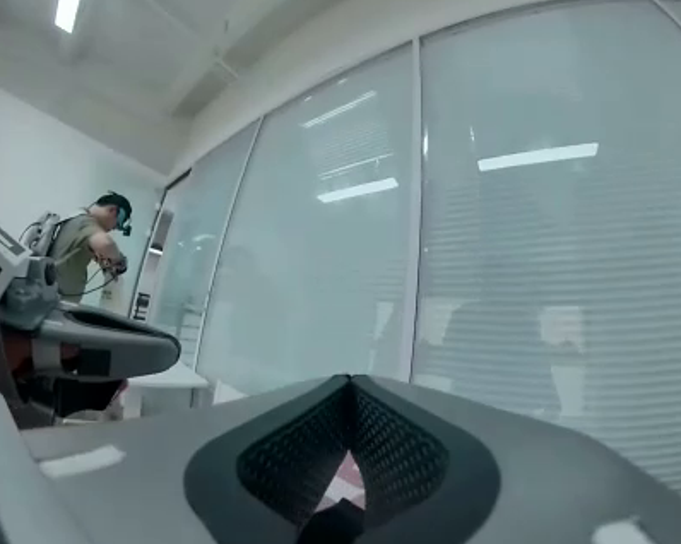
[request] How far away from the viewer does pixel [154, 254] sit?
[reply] approximately 268 cm
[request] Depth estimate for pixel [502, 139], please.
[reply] approximately 58 cm
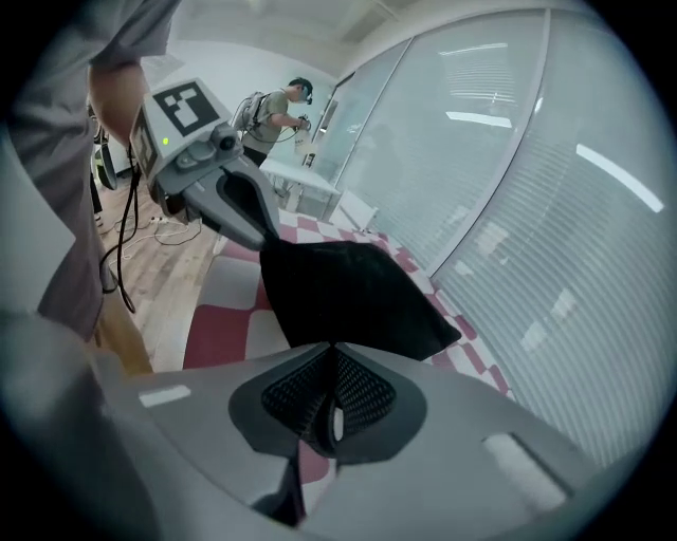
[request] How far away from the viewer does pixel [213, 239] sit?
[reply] approximately 129 cm
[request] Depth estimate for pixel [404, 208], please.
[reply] approximately 66 cm
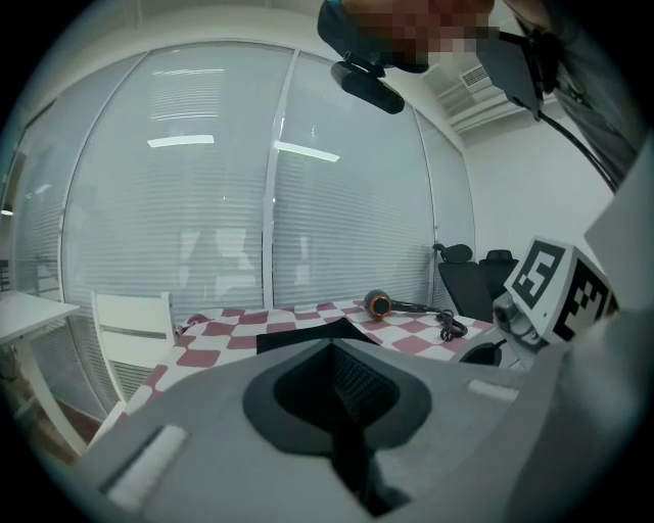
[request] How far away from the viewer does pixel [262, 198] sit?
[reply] approximately 52 cm
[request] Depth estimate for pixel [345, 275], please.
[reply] approximately 68 cm
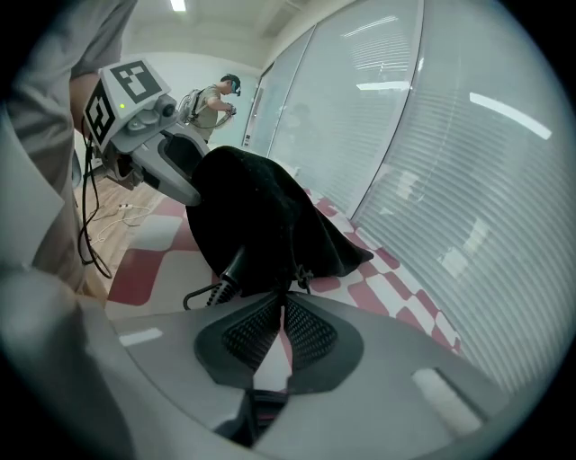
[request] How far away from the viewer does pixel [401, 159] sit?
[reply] approximately 34 cm
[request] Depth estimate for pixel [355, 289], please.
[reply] approximately 21 cm
